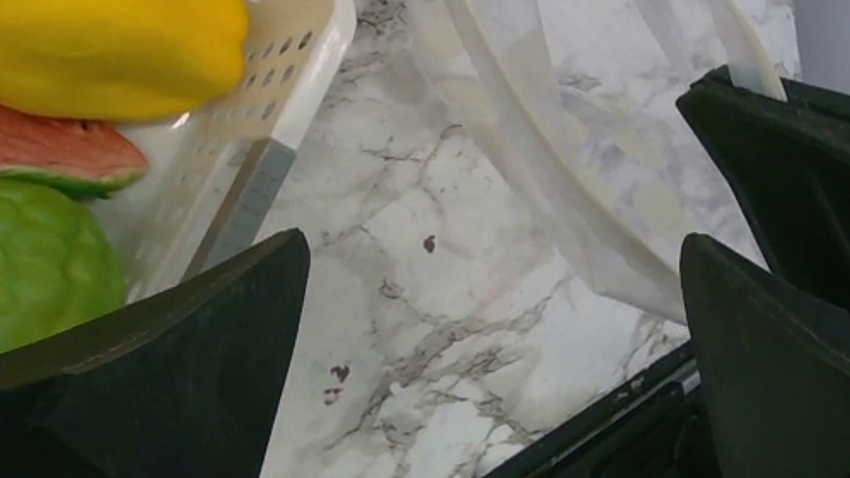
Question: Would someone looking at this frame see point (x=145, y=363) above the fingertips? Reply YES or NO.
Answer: NO.

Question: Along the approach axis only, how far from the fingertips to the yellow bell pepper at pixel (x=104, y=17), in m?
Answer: 0.078 meters.

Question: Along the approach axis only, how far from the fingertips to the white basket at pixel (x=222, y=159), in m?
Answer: 0.075 meters.

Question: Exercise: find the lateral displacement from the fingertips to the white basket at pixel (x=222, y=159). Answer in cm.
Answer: 10.2 centimeters left.

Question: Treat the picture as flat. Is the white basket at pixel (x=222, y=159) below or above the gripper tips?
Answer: Above.

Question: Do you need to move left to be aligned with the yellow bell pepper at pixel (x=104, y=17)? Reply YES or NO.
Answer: YES.

